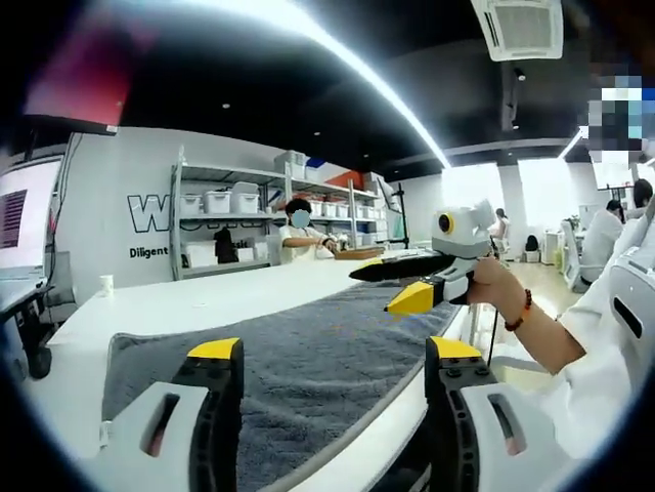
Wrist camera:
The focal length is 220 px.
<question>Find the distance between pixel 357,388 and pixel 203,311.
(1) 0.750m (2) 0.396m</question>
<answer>(2) 0.396m</answer>
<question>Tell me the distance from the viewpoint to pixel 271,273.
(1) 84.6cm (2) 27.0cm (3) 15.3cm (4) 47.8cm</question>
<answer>(1) 84.6cm</answer>
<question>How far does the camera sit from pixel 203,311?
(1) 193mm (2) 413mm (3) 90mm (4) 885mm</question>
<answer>(2) 413mm</answer>
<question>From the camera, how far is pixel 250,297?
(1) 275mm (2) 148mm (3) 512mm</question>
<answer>(3) 512mm</answer>
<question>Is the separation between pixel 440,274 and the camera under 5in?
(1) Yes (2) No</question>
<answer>(2) No</answer>
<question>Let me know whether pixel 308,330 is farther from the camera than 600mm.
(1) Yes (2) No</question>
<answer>(2) No</answer>
